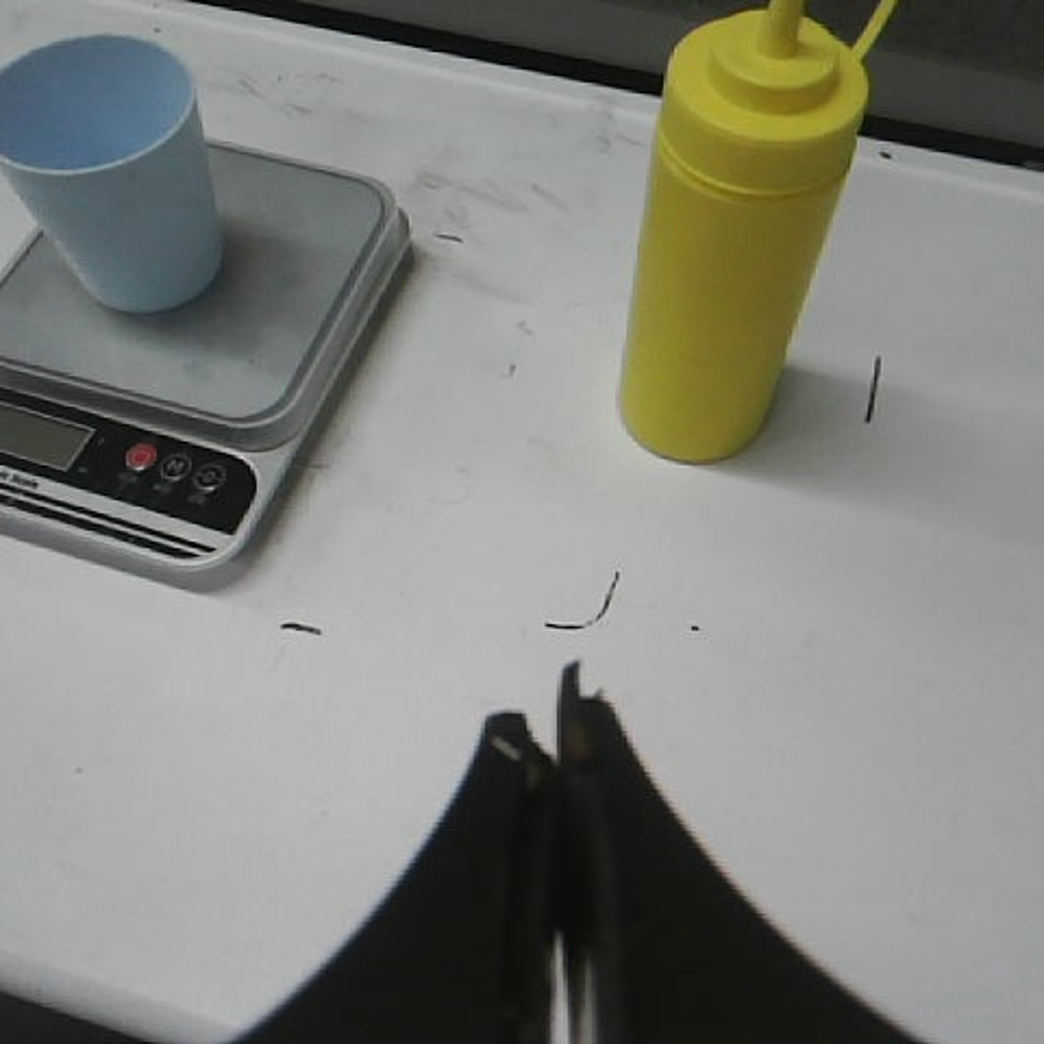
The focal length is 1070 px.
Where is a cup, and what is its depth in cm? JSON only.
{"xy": [92, 120], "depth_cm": 40.9}
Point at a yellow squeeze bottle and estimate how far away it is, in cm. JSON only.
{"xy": [764, 103], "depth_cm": 31.1}
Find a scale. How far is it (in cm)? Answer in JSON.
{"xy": [127, 440], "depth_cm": 42.0}
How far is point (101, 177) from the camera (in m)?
0.361
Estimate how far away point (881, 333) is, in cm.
49.0
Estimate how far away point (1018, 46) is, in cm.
50.1
